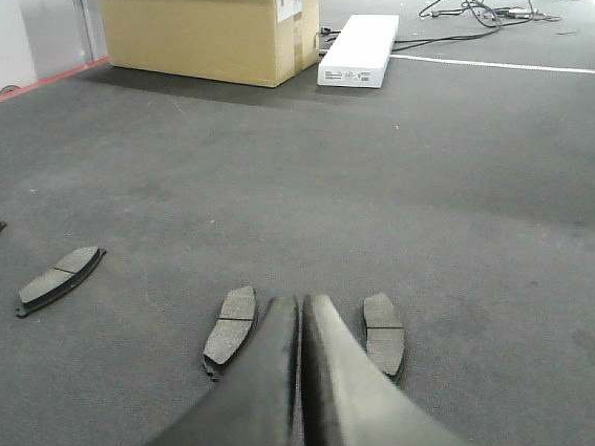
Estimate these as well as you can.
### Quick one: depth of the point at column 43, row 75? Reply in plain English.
About 49.2 inches.

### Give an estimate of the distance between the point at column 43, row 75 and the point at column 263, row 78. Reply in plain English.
roughly 21.8 inches

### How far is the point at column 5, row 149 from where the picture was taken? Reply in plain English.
34.2 inches from the camera.

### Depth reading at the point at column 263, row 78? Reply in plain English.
I'd say 44.3 inches.

